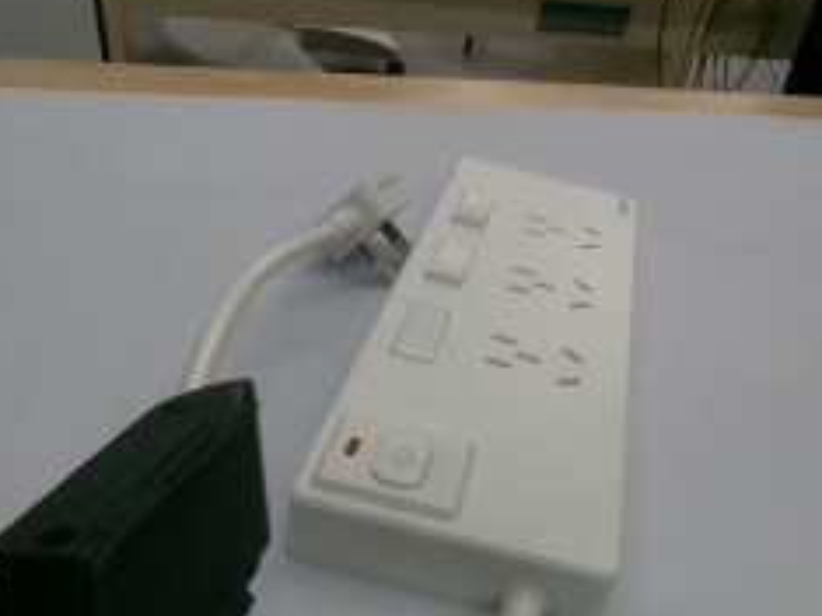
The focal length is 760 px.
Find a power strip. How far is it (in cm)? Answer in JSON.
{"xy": [459, 481], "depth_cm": 20.1}
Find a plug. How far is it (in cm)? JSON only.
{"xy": [365, 236], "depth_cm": 29.0}
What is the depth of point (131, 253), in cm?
28.9
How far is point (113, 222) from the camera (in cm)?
30.2
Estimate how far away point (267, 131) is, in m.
0.386
